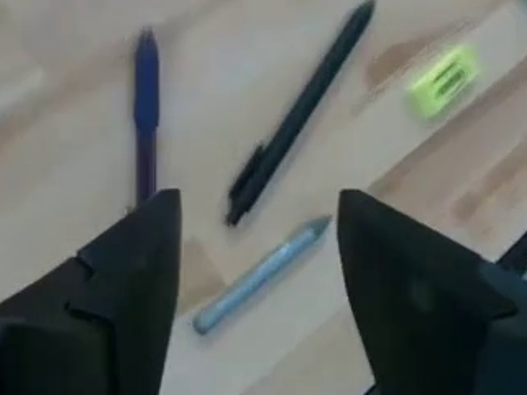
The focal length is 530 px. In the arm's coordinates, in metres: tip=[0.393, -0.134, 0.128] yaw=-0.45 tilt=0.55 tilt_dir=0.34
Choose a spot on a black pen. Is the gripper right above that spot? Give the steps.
Black pen: at (299, 112)
Where the gripper would land: (118, 176)
Offset right in the picture ≈ 0.092 m
Offset up in the picture ≈ 0.030 m
Picture right, in the arm's axes = (cos(yaw), sin(yaw)) = (cos(-0.45), sin(-0.45)) = (0.900, -0.435)
Picture up, in the arm's axes = (-sin(yaw), cos(yaw)) = (0.435, 0.900)
Move = offset right × picture right + offset up × picture up = 0.092 × (0.900, -0.435) + 0.030 × (0.435, 0.900) = (0.096, -0.013) m
Target = tip + move = (0.393, -0.134) + (0.096, -0.013) = (0.489, -0.147) m
Distance to move = √(0.096² + (-0.013)²) = 0.097 m
Lined up (within 0.02 m)? 0.097 ≥ 0.02, so no
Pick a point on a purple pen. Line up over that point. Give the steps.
Purple pen: at (146, 120)
Where the gripper would land: (118, 176)
Offset right in the picture ≈ 0.013 m
Offset up in the picture ≈ 0.025 m
Picture right, in the arm's axes = (cos(yaw), sin(yaw)) = (cos(-0.45), sin(-0.45)) = (0.900, -0.435)
Picture up, in the arm's axes = (-sin(yaw), cos(yaw)) = (0.435, 0.900)
Move = offset right × picture right + offset up × picture up = 0.013 × (0.900, -0.435) + 0.025 × (0.435, 0.900) = (0.023, 0.017) m
Target = tip + move = (0.393, -0.134) + (0.023, 0.017) = (0.416, -0.117) m
Distance to move = √(0.023² + 0.017²) = 0.029 m
Lined up before the move (within 0.02 m)? 0.029 ≥ 0.02, so no
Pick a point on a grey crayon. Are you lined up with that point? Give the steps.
Grey crayon: at (256, 279)
Where the gripper would land: (118, 176)
Offset right in the picture ≈ 0.069 m
Offset up in the picture ≈ -0.053 m
Picture right, in the arm's axes = (cos(yaw), sin(yaw)) = (cos(-0.45), sin(-0.45)) = (0.900, -0.435)
Picture up, in the arm's axes = (-sin(yaw), cos(yaw)) = (0.435, 0.900)
Move = offset right × picture right + offset up × picture up = 0.069 × (0.900, -0.435) + (-0.053) × (0.435, 0.900) = (0.039, -0.078) m
Target = tip + move = (0.393, -0.134) + (0.039, -0.078) = (0.432, -0.212) m
Distance to move = √(0.039² + (-0.078)²) = 0.087 m
Lined up (within 0.02 m)? 0.087 ≥ 0.02, so no
